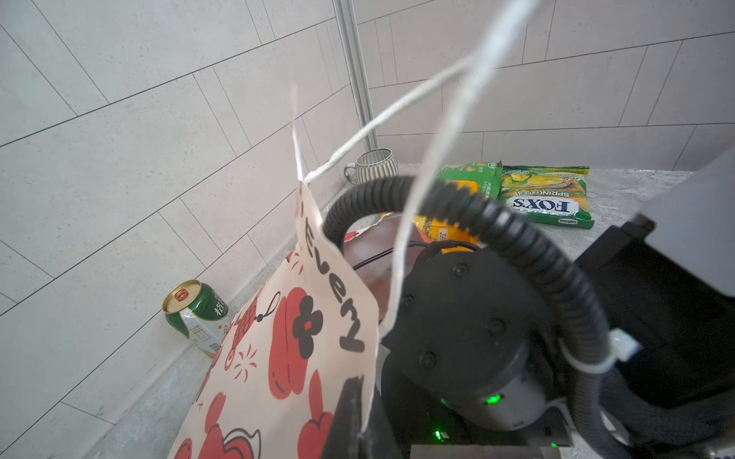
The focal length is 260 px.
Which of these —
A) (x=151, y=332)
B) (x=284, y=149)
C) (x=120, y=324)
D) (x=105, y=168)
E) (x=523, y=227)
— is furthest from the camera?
(x=284, y=149)

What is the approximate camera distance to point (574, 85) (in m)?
0.507

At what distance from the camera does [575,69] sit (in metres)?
0.492

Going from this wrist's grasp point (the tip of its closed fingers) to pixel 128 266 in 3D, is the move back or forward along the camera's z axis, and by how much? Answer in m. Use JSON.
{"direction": "forward", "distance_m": 0.288}

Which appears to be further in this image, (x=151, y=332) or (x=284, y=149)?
(x=284, y=149)

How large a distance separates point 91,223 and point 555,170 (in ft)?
2.586

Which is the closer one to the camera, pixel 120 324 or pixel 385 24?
pixel 120 324

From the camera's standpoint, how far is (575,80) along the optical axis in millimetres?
502

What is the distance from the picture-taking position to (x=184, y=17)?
38.1 centimetres

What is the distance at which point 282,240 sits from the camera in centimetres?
61.1

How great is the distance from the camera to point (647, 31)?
1.396 feet

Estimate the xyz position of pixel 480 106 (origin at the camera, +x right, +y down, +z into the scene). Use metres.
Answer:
(0.297, -0.305, 0.608)

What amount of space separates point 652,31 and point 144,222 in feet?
2.836

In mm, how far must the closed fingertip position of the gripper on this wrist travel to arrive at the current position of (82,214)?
438

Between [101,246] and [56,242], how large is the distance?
4.2 centimetres

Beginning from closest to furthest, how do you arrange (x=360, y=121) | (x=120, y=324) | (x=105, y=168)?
(x=105, y=168) < (x=120, y=324) < (x=360, y=121)

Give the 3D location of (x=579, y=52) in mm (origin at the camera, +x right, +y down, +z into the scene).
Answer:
(417, -334, 477)

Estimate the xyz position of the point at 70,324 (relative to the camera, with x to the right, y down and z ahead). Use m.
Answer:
(-0.382, 0.100, 0.340)

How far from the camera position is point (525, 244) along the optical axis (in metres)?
0.063

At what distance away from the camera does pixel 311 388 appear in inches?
3.86

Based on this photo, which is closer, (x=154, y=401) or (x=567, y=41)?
(x=154, y=401)

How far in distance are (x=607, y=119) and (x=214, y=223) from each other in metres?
0.793

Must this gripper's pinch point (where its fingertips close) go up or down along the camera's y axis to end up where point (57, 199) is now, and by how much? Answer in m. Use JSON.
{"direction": "up", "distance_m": 0.103}

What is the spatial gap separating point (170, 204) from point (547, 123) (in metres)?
0.762

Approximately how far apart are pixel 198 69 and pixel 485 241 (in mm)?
518

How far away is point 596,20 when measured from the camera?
1.460ft

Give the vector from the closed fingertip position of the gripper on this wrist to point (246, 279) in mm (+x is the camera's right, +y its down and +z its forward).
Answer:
(-231, 21, 451)
